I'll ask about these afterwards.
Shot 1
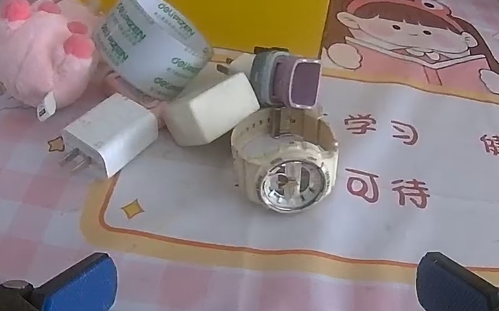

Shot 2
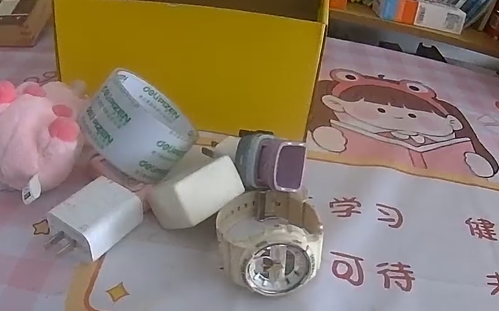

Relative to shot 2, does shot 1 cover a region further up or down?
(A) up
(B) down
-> B
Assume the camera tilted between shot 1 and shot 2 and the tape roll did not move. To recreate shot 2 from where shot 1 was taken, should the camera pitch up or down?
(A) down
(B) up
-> B
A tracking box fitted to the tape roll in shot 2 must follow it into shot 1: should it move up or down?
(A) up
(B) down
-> A
